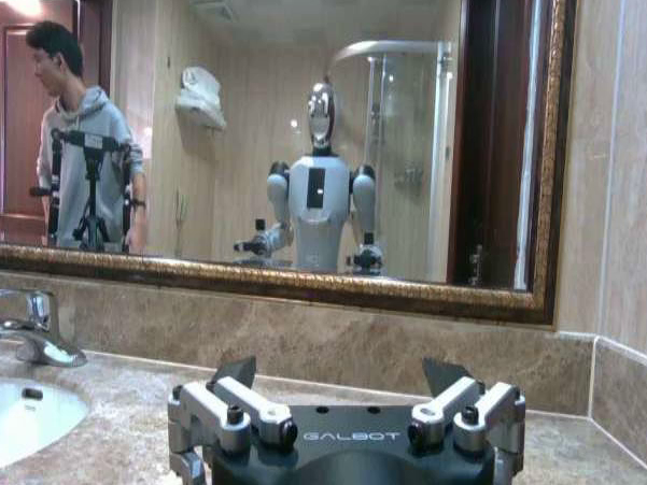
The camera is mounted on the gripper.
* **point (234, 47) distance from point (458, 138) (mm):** 2329
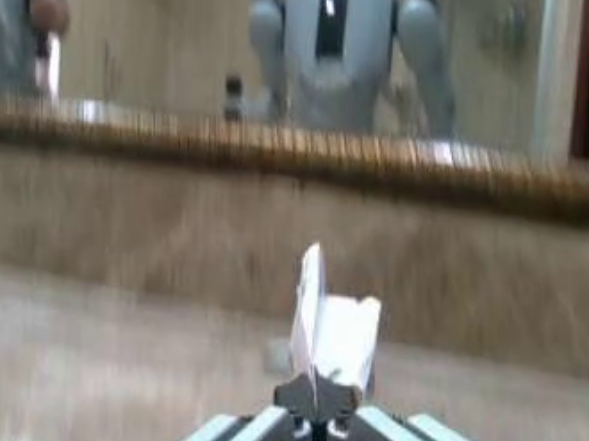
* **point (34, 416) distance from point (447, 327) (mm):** 423
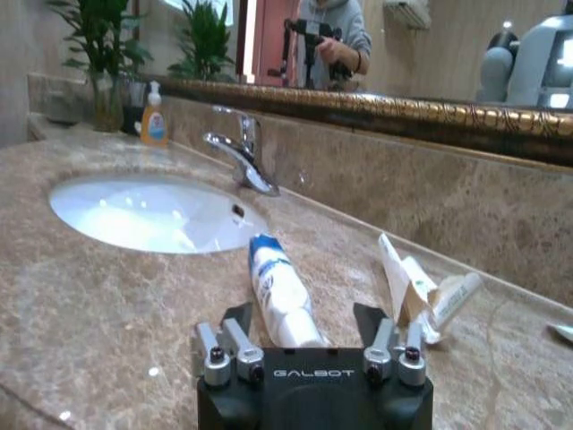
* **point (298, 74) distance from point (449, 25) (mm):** 1796
